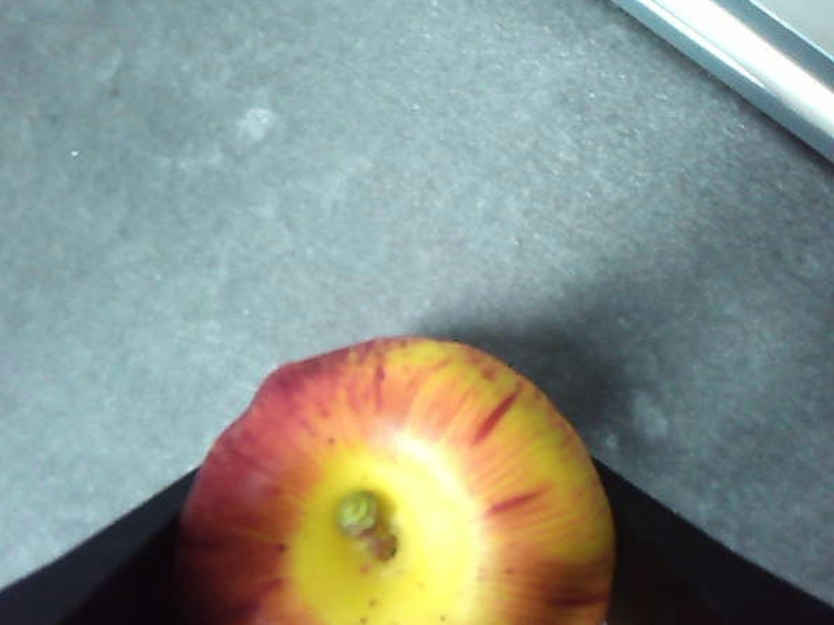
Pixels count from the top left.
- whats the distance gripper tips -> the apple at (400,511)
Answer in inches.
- 1.5 inches.
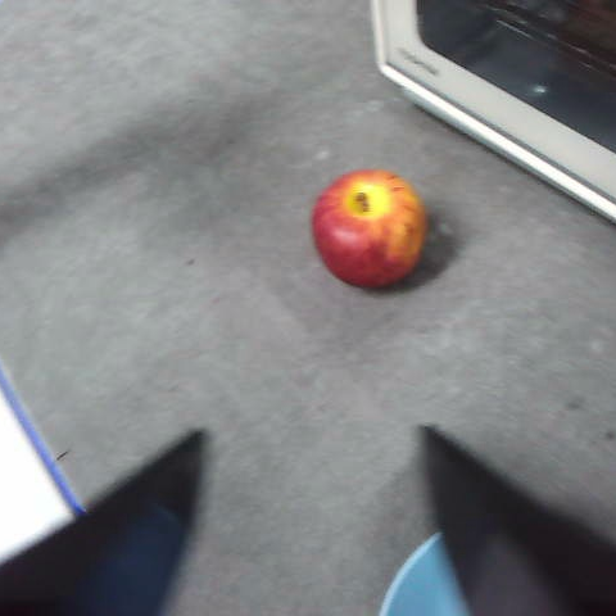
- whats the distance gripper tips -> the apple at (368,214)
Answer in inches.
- 9.6 inches.
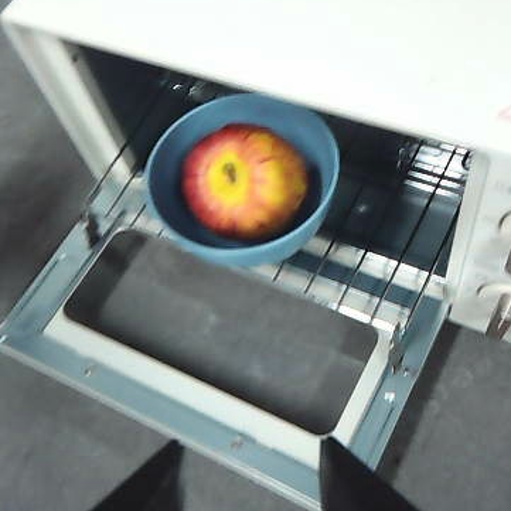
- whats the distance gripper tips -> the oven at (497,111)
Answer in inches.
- 9.1 inches.
